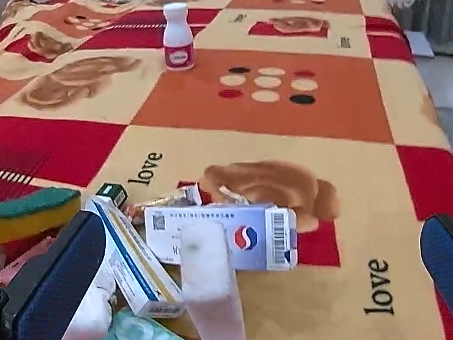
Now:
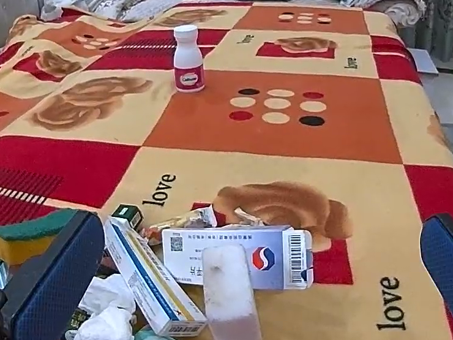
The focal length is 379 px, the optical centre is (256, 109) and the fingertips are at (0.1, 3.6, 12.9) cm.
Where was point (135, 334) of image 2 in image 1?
[114, 315]
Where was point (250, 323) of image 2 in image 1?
[231, 305]
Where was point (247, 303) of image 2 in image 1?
[226, 284]
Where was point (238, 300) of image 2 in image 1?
[216, 280]
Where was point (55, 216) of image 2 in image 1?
[39, 195]
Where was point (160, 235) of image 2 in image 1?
[143, 214]
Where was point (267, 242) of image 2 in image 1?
[250, 220]
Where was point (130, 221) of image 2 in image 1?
[114, 199]
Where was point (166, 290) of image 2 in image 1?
[147, 270]
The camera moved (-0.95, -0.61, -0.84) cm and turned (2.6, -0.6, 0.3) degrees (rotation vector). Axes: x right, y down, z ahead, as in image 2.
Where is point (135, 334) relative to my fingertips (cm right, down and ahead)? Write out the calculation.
Same point in image 1: (114, 315)
Lens distortion: too large to triangulate
Depth ≈ 22.0 cm
Right of the camera ≈ -8.4 cm
Down from the camera ≈ 15.6 cm
Offset = (right, down, depth) − fingertips = (-8.4, 15.6, 22.0) − (0.1, 3.6, 12.9) = (-8.5, 12.0, 9.1) cm
Between the fingers? no
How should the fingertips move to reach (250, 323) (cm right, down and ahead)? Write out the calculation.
Same point in image 1: (231, 305)
Lens distortion: too large to triangulate
Depth ≈ 18.8 cm
Right of the camera ≈ -0.3 cm
Down from the camera ≈ 11.9 cm
Offset = (right, down, depth) − fingertips = (-0.3, 11.9, 18.8) − (0.1, 3.6, 12.9) = (-0.4, 8.3, 5.9) cm
Between the fingers? no
